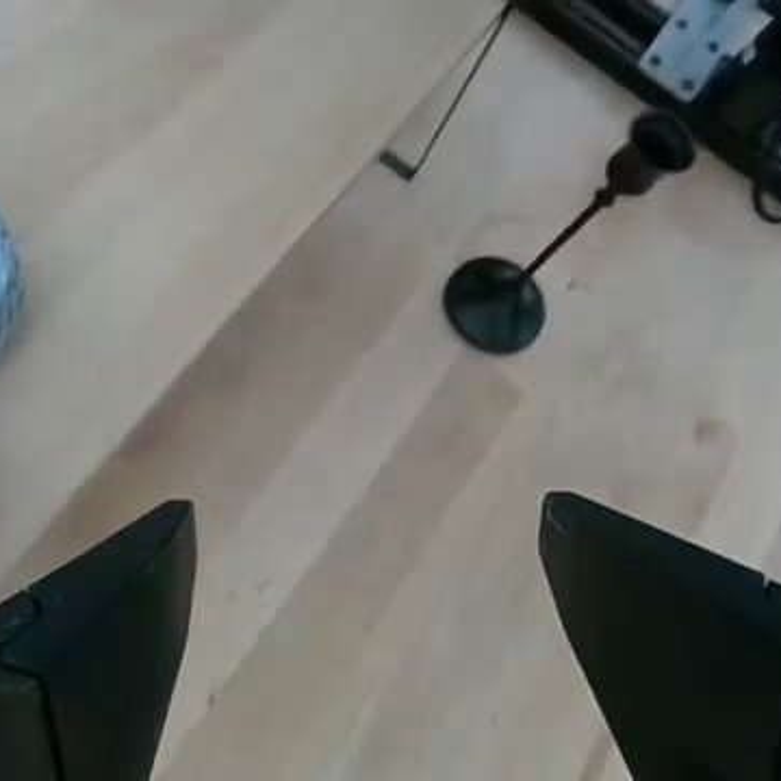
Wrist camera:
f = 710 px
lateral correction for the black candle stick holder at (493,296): Right.
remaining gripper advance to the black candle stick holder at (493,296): 35.3 centimeters.
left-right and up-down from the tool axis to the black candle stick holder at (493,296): 11.4 centimeters right / 3.7 centimeters down.
